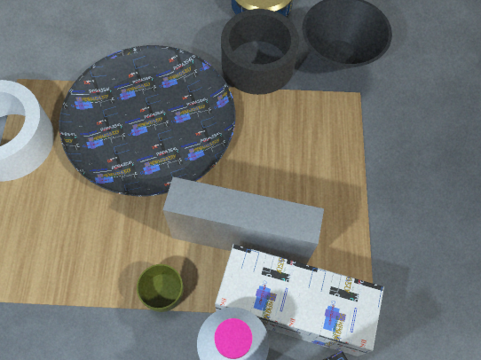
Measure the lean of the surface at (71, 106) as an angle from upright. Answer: ~55 deg
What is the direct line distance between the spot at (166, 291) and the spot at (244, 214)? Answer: ~5in
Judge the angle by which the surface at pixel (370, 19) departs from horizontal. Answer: ~56 deg
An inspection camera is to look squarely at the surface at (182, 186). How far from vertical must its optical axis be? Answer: ~0 deg
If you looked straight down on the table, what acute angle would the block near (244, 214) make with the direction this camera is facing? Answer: ~80 deg
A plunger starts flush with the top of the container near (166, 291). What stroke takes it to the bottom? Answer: ~1in
